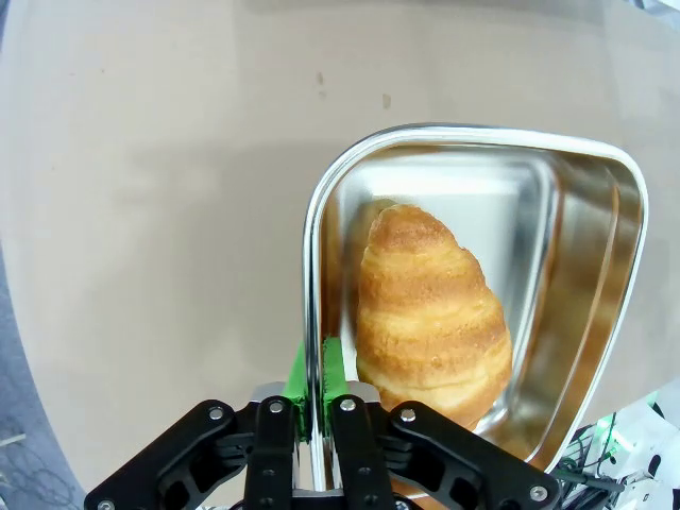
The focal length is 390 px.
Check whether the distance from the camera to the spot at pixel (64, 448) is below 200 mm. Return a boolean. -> false
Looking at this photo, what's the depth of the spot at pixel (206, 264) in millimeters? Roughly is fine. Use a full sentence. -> The z-distance from the camera to the spot at pixel (206, 264) is 312 mm.
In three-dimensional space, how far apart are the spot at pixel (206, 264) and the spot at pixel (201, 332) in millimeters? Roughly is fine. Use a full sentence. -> The spot at pixel (206, 264) and the spot at pixel (201, 332) are 62 mm apart.
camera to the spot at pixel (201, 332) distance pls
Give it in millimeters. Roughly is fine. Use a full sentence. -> Relative to the camera, the spot at pixel (201, 332) sits at a depth of 324 mm.
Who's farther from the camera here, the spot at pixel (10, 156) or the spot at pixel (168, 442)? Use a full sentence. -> Comparing the spot at pixel (168, 442) and the spot at pixel (10, 156), the more distant object is the spot at pixel (10, 156).
